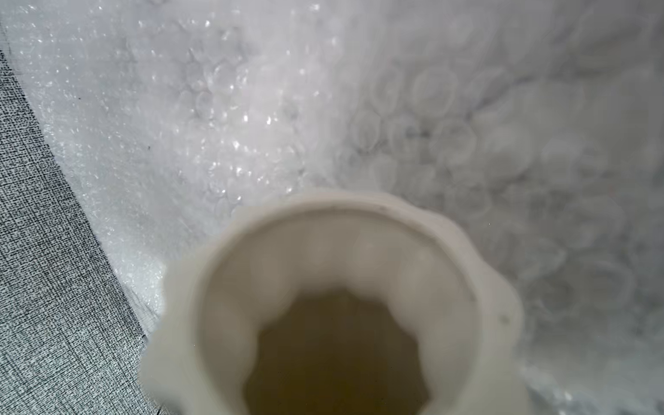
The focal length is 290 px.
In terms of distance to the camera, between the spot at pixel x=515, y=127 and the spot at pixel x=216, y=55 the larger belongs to the spot at pixel x=216, y=55.
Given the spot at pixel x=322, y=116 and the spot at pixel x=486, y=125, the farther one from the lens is the spot at pixel x=322, y=116.
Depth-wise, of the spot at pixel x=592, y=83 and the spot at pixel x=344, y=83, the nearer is the spot at pixel x=592, y=83.
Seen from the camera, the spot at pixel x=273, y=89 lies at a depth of 10.1 centimeters.
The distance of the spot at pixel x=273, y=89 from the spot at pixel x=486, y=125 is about 6.9 centimeters.
